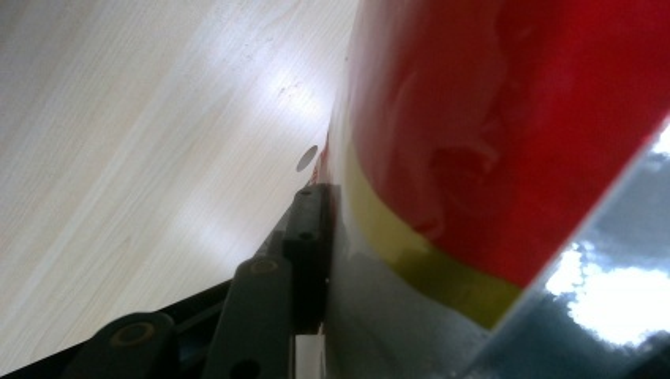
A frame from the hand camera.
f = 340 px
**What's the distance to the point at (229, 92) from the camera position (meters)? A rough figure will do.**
0.26 m

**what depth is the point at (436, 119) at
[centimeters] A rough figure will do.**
6 cm

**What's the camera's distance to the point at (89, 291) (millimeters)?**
251 mm

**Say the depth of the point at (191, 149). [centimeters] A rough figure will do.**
26 cm

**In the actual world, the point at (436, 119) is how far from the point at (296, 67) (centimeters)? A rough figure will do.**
27 cm

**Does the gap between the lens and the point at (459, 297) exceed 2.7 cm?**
Yes

